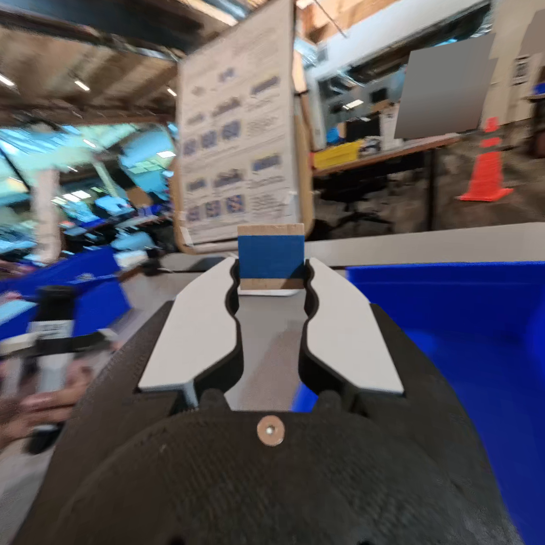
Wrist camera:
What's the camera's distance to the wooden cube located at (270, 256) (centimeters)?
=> 13.3 cm
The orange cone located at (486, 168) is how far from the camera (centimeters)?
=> 214.6 cm
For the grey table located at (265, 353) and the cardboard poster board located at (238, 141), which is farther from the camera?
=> The cardboard poster board
